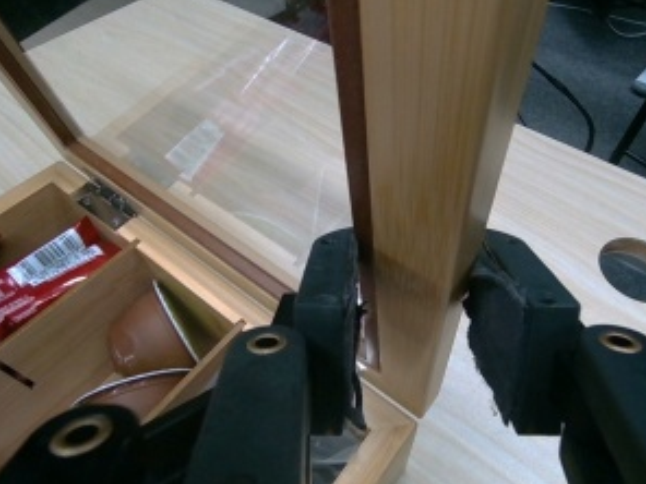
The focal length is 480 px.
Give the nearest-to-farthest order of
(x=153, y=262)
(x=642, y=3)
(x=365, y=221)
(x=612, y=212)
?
(x=365, y=221), (x=153, y=262), (x=612, y=212), (x=642, y=3)

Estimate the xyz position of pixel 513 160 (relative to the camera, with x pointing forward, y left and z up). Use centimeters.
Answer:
(34.9, -14.6, 6.3)

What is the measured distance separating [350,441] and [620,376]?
12.6 cm

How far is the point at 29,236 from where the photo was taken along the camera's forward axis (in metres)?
0.260

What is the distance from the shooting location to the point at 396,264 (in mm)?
93

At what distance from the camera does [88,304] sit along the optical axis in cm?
22.4

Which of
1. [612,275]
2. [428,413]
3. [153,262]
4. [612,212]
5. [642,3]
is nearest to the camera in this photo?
[153,262]

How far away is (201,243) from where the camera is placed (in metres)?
0.216

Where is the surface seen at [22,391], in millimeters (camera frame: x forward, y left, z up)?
(220, 129, -65)

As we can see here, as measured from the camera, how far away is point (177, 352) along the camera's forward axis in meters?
0.216

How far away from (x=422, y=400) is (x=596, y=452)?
97mm

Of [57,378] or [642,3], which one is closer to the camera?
[57,378]

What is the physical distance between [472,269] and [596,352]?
0.032 metres

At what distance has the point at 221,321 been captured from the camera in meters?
0.207

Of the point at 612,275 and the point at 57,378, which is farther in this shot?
the point at 612,275

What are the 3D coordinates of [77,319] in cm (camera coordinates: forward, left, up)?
(22.3, 10.8, -3.4)

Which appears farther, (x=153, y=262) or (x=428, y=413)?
(x=428, y=413)

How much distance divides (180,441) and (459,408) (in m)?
0.207

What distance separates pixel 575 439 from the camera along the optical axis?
67 mm

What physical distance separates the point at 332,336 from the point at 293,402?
0.053 feet

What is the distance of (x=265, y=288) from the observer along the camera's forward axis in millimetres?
199

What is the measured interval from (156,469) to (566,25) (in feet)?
6.319

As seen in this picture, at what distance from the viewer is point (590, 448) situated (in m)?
0.062
